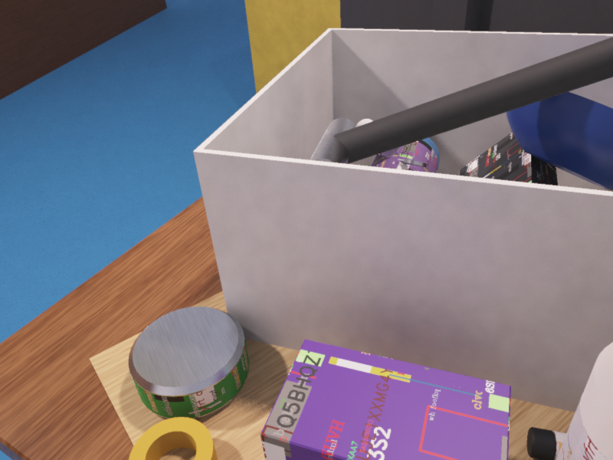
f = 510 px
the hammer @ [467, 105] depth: 14.0in
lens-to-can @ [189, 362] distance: 14.1in
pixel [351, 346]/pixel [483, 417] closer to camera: Pixel [483, 417]
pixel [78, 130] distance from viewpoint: 99.2in
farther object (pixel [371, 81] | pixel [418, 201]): Pixel [371, 81]
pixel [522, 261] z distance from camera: 11.5in
